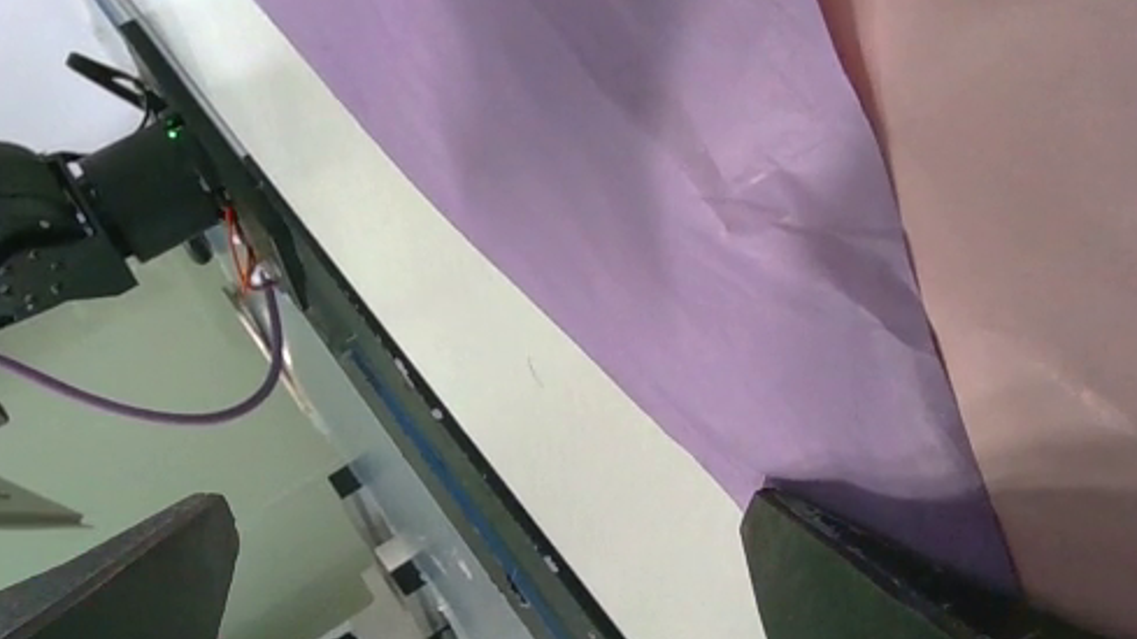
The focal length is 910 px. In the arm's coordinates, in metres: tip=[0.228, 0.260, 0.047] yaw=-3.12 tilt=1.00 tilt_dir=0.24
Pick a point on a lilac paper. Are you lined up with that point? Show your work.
Lilac paper: at (573, 31)
Where the gripper would land if lowered straight down: (666, 374)
Gap right in the picture ≈ -0.031 m
Gap up in the picture ≈ 0.053 m
Picture right, in the arm's axes = (cos(yaw), sin(yaw)) = (cos(-3.12), sin(-3.12)) = (-1.000, -0.022)
Picture up, in the arm's axes = (-sin(yaw), cos(yaw)) = (0.022, -1.000)
Move = gap right × picture right + gap up × picture up = -0.031 × (-1.000, -0.022) + 0.053 × (0.022, -1.000) = (0.032, -0.052) m
Target = tip + move = (0.228, 0.260) + (0.032, -0.052) = (0.260, 0.208) m
Length of the move = √(0.032² + (-0.052)²) = 0.061 m
Lined up (within 0.02 m)? 0.061 ≥ 0.02, so no
